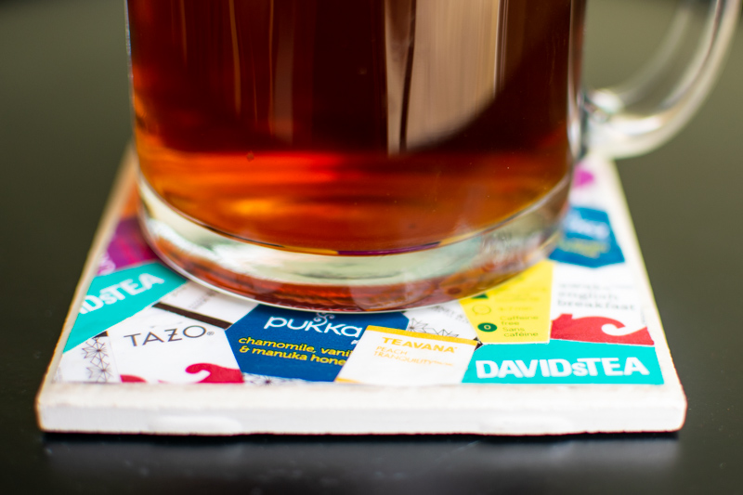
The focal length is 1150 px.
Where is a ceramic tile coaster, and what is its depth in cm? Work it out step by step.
Pixel: (371, 358)
Edges: (51, 363), (664, 340)
Apparent size = √((664 − 51)² + (363 − 340)²) = 613 px
True size ≈ 10.5 cm
Depth = focal length × true size ÷ apparent size = 1150 × 10.5 ÷ 613 = 19.7 cm
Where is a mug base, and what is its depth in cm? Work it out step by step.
Pixel: (354, 271)
Edges: (164, 260), (554, 245)
Apparent size = √((554 − 164)² + (260 − 245)²) = 390 px
True size ≈ 7.2 cm
Depth = focal length × true size ÷ apparent size = 1150 × 7.2 ÷ 390 = 21.2 cm
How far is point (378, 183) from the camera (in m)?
0.202
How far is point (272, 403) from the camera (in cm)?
18.6
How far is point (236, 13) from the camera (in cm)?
19.4
